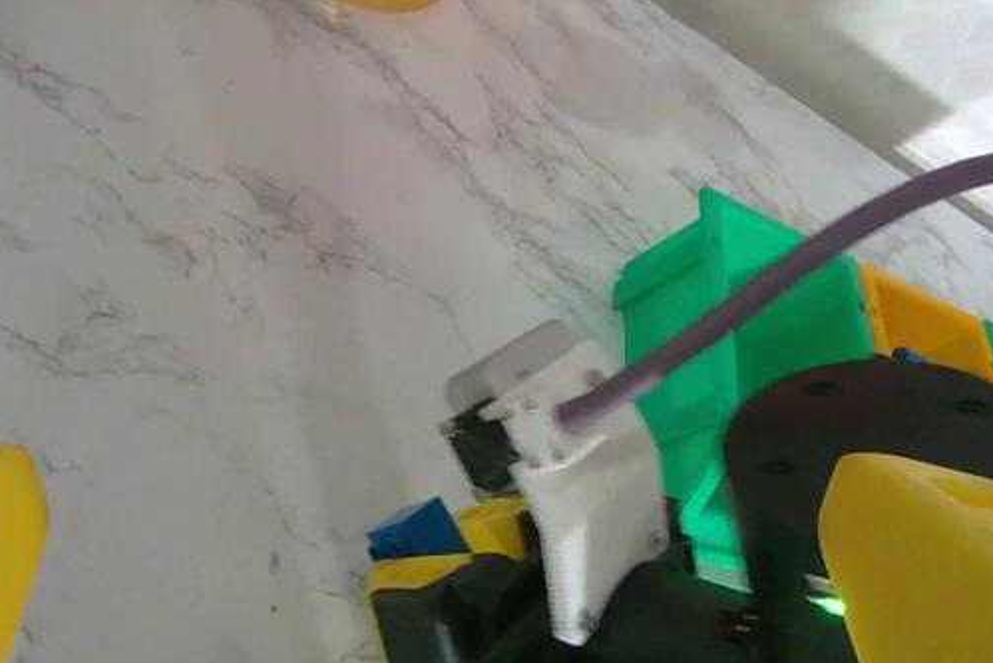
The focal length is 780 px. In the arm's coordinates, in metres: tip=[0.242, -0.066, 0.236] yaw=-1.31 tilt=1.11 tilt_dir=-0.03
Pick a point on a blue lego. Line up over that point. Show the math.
Blue lego: at (420, 530)
Spot straight below the gripper: (112, 613)
Offset right in the image ≈ 0.096 m
Offset up in the image ≈ 0.030 m
Image right, in the arm's axes = (cos(yaw), sin(yaw)) = (cos(-1.31), sin(-1.31)) = (0.258, -0.966)
Image up, in the arm's axes = (-sin(yaw), cos(yaw)) = (0.966, 0.258)
Move = offset right * image right + offset up * image up = 0.096 * (0.258, -0.966) + 0.030 * (0.966, 0.258) = (0.054, -0.085) m
Goal = tip + move = (0.242, -0.066) + (0.054, -0.085) = (0.296, -0.151) m
Distance to move = sqrt(0.054^2 + (-0.085)^2) = 0.101 m
Lined up before moving (within 0.02 m)? 0.101 >= 0.02, so no
